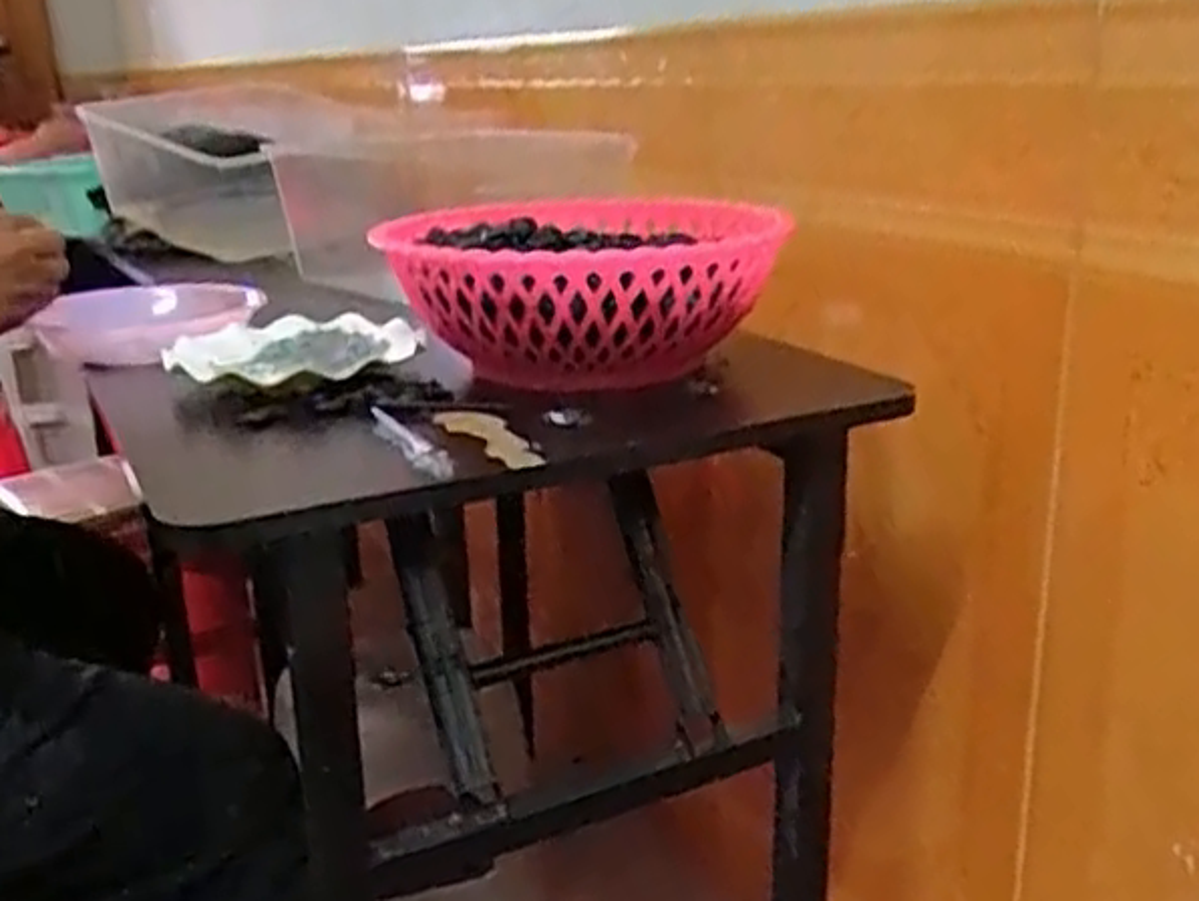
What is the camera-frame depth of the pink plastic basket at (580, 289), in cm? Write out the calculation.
Edge pixels: (368, 241), (786, 241)
True size parallel to the image plane ≈ 31.4 cm
Size in the image = 786 - 368 = 418 px
Focal length ≈ 1190 px
Depth = focal length × true size / size in the image = 1190 × 31.4 / 418 = 89.4 cm
